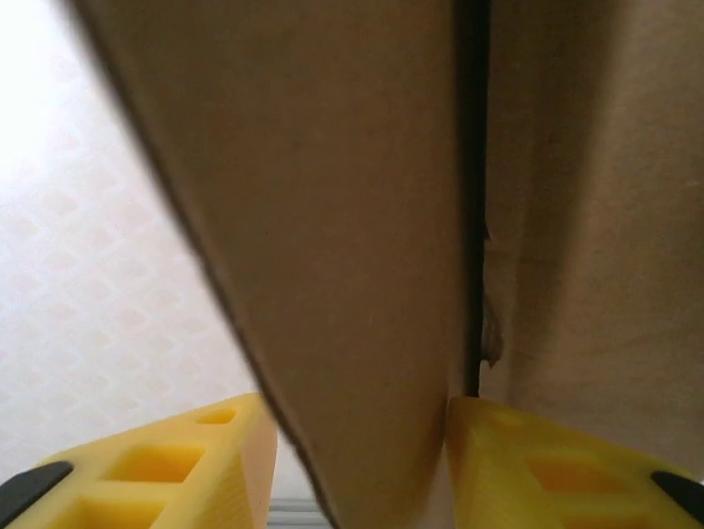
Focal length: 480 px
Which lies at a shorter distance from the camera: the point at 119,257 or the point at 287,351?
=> The point at 287,351
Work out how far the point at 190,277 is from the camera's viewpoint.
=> Approximately 53.8 cm
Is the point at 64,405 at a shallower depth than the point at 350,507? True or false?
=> False
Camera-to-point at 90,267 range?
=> Approximately 51.2 cm
